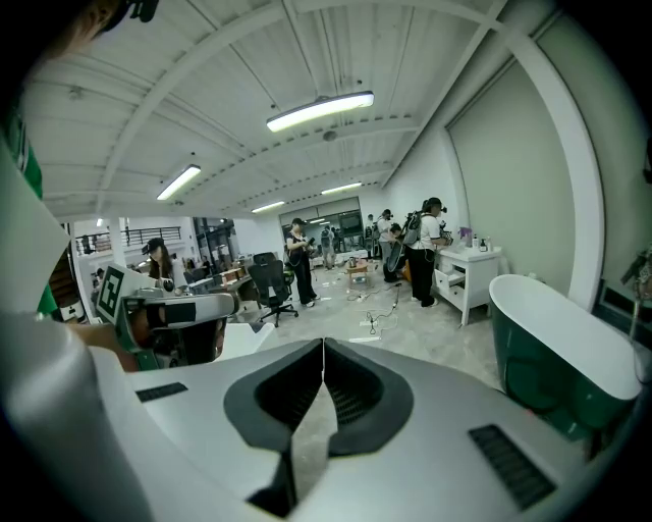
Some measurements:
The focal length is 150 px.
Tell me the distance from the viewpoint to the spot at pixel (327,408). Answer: The camera is 89.7 centimetres from the spot at pixel (327,408).
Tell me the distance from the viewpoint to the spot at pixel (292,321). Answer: The camera is 232.7 centimetres from the spot at pixel (292,321).
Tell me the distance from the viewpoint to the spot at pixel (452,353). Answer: The camera is 105.9 centimetres from the spot at pixel (452,353).
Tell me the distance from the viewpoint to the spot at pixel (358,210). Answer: The camera is 437.7 centimetres from the spot at pixel (358,210).
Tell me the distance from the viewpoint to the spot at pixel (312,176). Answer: The camera is 388.0 centimetres from the spot at pixel (312,176).
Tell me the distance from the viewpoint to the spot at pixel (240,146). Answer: The camera is 187.7 centimetres from the spot at pixel (240,146).
